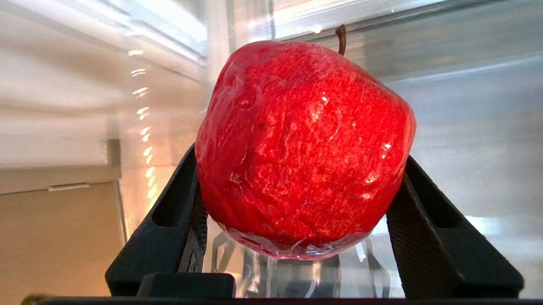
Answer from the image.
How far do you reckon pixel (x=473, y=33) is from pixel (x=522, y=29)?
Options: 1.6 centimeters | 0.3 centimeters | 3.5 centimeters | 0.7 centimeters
3.5 centimeters
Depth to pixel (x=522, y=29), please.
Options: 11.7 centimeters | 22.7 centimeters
22.7 centimeters
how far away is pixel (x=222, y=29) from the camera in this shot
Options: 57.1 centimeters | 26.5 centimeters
26.5 centimeters
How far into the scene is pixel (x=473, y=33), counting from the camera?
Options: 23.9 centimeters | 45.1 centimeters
23.9 centimeters
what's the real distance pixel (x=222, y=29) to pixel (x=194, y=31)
2.8 centimeters
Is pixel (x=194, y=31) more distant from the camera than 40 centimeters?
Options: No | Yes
No
